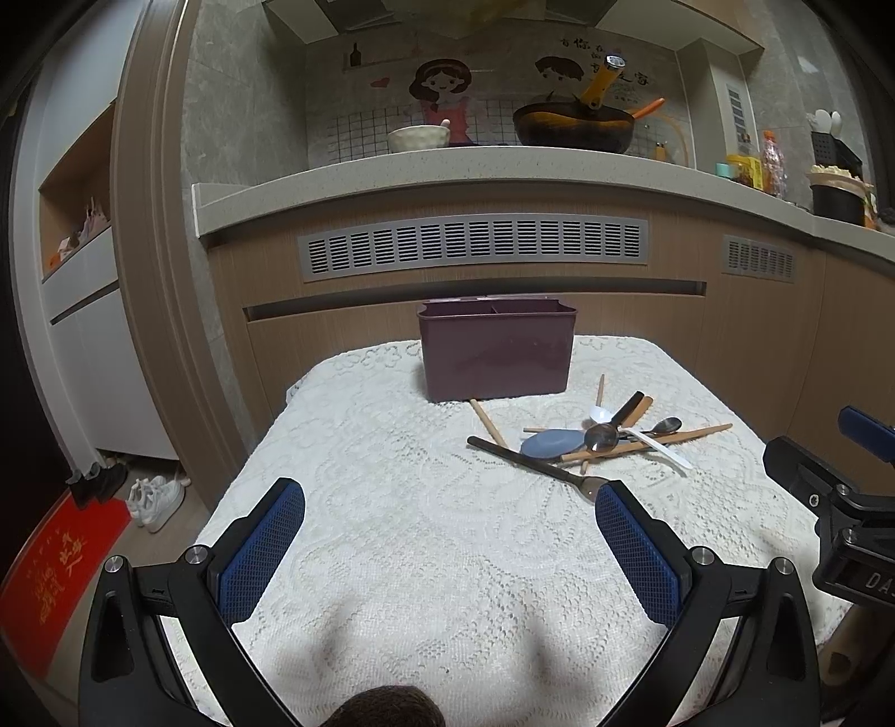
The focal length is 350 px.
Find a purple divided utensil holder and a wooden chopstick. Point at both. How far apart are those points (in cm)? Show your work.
Purple divided utensil holder: at (483, 347), depth ≈ 39.1 cm
Wooden chopstick: at (489, 425), depth ≈ 36.8 cm
Offset across the image ≈ 8.6 cm
Depth offset = 39.1 − 36.8 = 2.3 cm
Total distance = √(offset across the image² + depth offset²) = √(8.6² + 2.3²) = 8.9 cm
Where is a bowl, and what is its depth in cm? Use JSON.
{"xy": [411, 137], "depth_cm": 48.8}
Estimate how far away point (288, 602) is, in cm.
18.3
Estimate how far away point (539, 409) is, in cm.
39.3
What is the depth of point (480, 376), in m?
0.407
